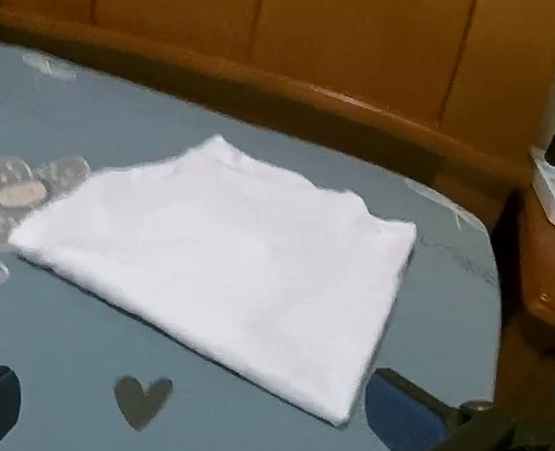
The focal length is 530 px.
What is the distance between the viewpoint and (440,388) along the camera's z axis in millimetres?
378

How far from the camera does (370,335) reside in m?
0.382

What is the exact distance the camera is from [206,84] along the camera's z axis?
699 mm

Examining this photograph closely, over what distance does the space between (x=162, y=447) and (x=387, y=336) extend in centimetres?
20.3

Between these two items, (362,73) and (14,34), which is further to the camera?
(14,34)

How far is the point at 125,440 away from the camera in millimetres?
280

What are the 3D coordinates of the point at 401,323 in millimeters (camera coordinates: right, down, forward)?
(104, 80, 430)

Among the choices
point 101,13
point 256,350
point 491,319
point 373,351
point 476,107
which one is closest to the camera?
point 256,350

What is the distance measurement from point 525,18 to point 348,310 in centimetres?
42.4

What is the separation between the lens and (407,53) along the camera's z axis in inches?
24.15

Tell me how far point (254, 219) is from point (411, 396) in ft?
1.125

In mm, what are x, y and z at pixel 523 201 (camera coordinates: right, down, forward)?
(327, -34, 654)

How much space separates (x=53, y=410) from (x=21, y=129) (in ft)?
1.288

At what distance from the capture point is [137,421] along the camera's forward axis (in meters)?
0.294

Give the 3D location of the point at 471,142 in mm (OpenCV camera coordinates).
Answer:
(240, -102, 622)

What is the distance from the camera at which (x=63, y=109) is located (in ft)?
2.037

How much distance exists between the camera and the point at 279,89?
2.169 ft

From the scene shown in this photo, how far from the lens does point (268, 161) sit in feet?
2.012

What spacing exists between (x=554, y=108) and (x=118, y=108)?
634 millimetres

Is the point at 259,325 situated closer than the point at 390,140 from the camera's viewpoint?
Yes

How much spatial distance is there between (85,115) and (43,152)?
112 mm

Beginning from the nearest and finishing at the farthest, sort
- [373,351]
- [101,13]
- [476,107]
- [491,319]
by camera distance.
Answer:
[373,351] < [491,319] < [476,107] < [101,13]

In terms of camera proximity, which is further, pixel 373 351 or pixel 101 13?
pixel 101 13
